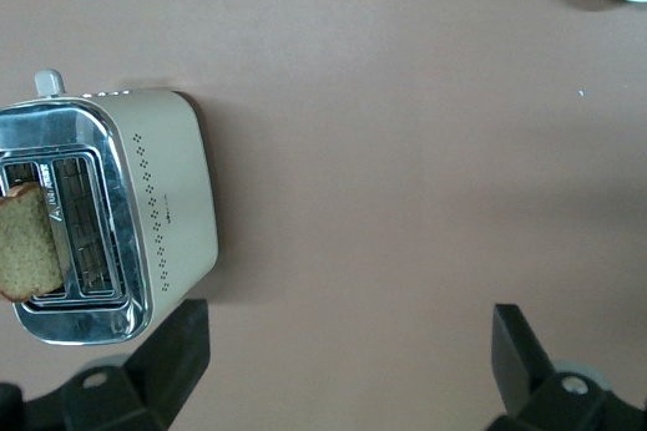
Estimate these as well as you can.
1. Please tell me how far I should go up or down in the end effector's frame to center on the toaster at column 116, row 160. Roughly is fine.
25 millimeters up
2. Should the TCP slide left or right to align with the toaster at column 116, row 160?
left
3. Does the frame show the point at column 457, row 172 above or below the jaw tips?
above
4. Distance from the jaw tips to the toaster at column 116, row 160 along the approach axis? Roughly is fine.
289 millimeters
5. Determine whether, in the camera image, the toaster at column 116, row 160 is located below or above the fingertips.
above
